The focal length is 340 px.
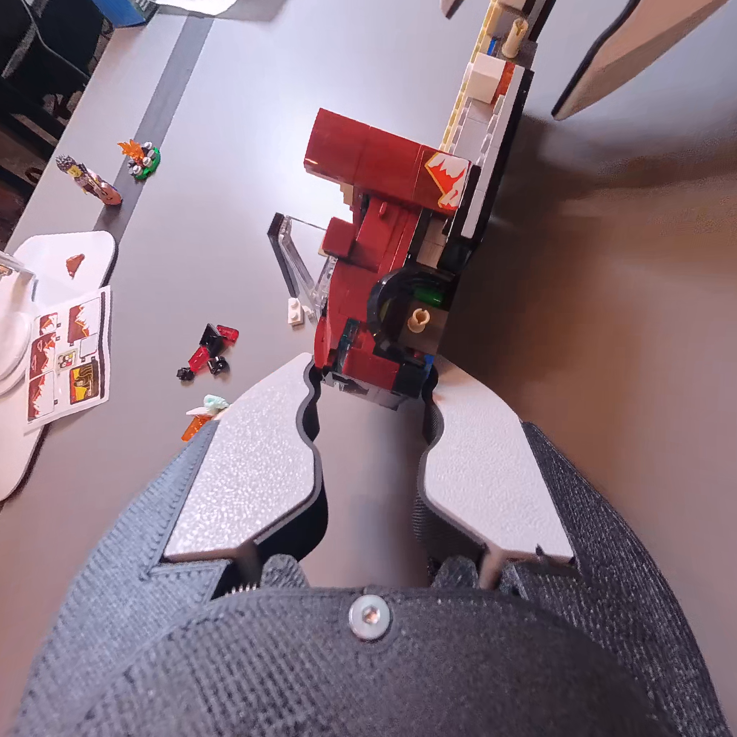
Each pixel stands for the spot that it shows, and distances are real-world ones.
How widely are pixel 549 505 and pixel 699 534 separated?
0.086 m

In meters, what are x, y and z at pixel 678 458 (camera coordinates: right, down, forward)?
(0.109, 0.032, 0.117)

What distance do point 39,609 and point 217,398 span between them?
17.6 cm

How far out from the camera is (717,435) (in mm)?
115

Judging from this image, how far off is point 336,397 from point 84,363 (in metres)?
0.211

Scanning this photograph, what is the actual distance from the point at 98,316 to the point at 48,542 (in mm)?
162

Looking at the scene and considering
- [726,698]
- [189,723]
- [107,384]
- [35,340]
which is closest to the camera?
[189,723]

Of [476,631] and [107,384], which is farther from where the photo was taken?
[107,384]

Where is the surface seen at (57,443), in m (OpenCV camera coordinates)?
(-0.225, 0.056, 0.250)

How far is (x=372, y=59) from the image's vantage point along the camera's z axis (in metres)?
0.242

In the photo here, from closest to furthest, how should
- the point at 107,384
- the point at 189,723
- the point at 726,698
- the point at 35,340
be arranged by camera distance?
1. the point at 189,723
2. the point at 726,698
3. the point at 107,384
4. the point at 35,340

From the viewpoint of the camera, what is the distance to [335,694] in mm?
41

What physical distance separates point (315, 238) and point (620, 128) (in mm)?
160

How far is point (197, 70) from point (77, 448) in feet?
1.128

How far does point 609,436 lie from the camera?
5.00 inches

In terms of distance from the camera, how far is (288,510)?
68mm

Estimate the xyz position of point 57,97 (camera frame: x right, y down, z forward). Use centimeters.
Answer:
(-142.7, -123.7, 165.7)

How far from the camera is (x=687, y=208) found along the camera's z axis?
0.461ft

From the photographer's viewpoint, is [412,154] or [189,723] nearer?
[189,723]

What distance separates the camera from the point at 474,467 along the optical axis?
3.09 inches

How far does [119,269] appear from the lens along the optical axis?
0.284 m

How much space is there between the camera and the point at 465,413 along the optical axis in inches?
3.75

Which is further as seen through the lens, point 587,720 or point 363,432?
point 363,432
